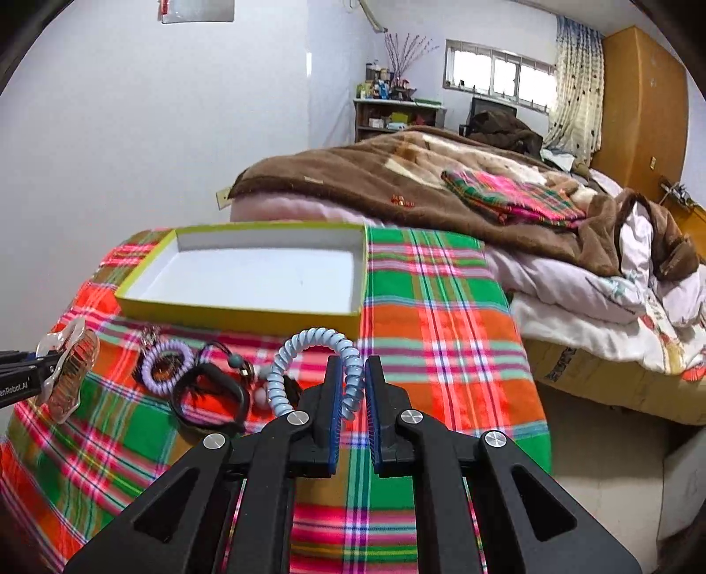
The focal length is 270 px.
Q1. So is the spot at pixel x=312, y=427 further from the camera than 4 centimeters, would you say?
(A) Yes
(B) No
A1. A

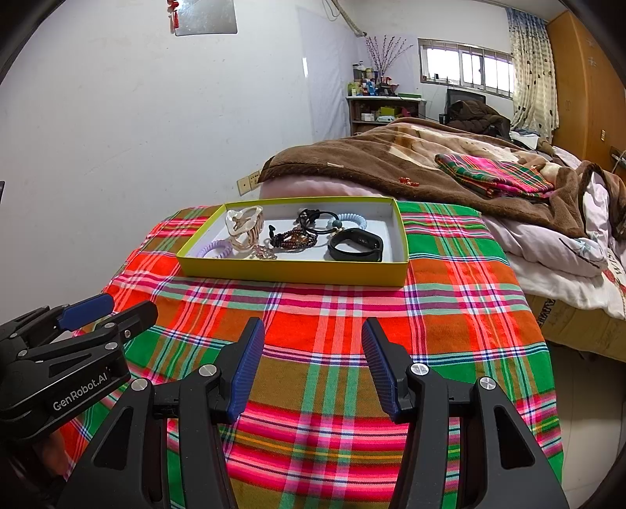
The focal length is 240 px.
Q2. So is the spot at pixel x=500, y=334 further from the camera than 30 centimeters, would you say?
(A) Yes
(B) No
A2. B

